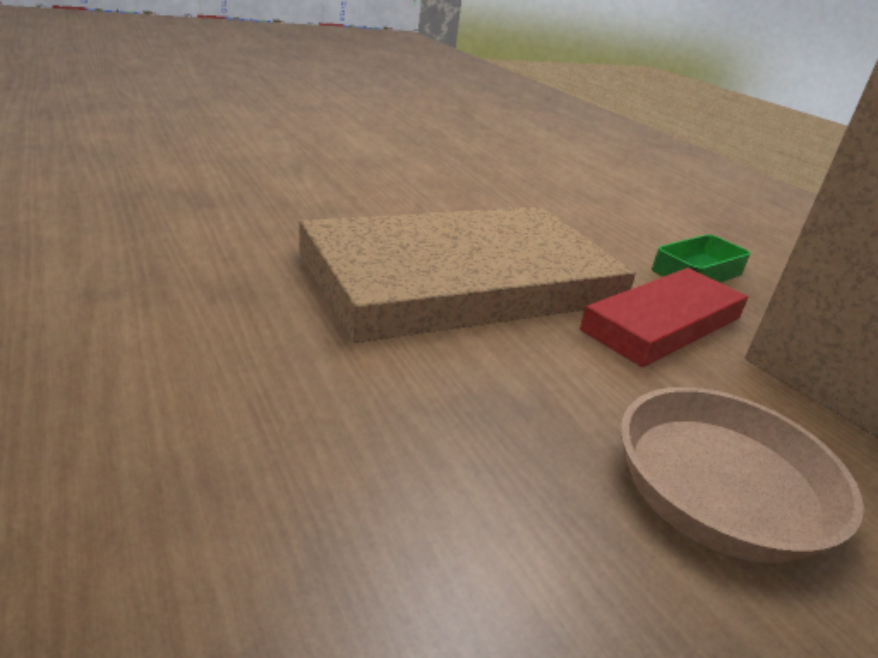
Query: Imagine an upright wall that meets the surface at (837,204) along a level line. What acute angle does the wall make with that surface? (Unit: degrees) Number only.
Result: 0
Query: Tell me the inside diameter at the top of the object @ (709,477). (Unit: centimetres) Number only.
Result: 9.1
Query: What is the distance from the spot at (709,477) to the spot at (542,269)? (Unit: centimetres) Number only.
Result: 16.0
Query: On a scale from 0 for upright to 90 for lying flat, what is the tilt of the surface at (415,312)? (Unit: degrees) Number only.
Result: 0
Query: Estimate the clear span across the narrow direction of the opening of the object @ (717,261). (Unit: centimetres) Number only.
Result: 3.5
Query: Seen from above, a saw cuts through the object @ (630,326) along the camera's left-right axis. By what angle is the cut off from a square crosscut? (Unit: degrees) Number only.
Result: 46
